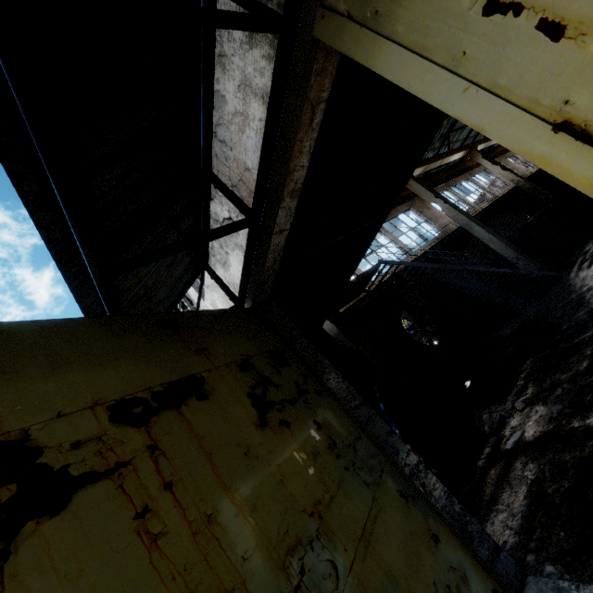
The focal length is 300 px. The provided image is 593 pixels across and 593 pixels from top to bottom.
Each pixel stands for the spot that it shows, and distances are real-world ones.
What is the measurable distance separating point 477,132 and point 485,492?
29.0 m

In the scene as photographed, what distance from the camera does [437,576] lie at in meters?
2.28

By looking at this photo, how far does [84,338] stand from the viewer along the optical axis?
1.92 meters

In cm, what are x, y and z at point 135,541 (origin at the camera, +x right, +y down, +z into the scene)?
(-71, 108, 130)

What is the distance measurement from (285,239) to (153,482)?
2.41 m

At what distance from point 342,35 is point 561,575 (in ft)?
14.7

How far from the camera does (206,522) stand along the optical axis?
1.54 meters

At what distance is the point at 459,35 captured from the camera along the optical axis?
1.28m

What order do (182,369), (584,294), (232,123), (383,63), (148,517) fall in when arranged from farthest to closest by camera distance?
(584,294) → (232,123) → (182,369) → (383,63) → (148,517)

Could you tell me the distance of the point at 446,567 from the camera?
242 cm

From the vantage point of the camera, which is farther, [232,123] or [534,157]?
[232,123]

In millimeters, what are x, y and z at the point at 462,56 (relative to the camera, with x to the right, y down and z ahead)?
(727, -1051, 1296)

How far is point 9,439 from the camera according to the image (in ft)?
4.25

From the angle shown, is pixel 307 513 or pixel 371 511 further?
pixel 371 511

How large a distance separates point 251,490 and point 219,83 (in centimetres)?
311

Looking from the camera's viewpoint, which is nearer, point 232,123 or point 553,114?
point 553,114

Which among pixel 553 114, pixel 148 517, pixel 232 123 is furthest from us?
pixel 232 123

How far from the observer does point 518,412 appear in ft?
17.5

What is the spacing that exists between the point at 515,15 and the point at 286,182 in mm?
1701

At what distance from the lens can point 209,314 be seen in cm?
308

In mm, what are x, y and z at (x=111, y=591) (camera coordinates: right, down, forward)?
(-712, 1136, 1142)

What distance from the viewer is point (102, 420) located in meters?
1.60

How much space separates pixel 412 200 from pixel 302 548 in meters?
21.4
